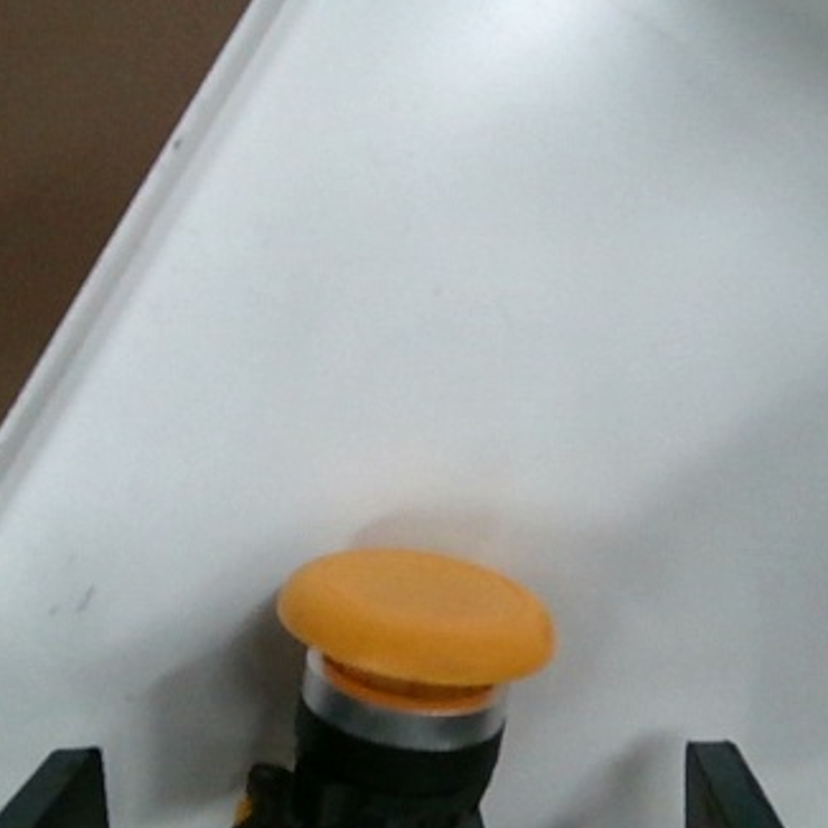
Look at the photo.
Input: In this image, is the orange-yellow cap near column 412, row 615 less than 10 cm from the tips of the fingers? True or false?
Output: True
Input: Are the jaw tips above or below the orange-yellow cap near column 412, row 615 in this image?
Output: Below
